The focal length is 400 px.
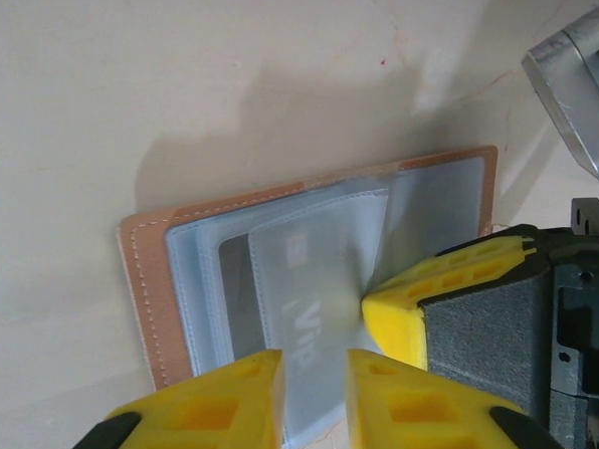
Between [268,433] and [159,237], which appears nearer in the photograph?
[268,433]

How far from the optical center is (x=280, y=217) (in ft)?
0.416

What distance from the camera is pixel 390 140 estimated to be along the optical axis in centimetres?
15.0

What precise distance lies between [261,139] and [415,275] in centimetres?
7.9

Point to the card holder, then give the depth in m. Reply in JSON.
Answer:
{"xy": [147, 293], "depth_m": 0.116}

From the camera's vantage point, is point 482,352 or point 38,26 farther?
point 482,352

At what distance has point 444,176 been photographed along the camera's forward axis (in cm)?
16.7

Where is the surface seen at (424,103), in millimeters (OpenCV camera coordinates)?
(49, -48, 154)

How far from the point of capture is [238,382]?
75 millimetres

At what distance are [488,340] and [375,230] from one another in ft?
0.181

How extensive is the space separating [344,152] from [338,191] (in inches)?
0.61

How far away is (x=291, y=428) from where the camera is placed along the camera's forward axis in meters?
0.146

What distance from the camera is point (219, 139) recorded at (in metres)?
0.118

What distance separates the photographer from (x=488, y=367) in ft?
0.379

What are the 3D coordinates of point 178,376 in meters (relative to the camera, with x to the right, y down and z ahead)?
(-0.039, 0.049, 0.127)

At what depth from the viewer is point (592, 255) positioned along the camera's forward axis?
0.102m

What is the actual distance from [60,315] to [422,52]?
148 mm

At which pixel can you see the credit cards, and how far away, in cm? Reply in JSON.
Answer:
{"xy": [306, 301], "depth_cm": 13.9}

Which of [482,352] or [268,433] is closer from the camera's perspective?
[268,433]
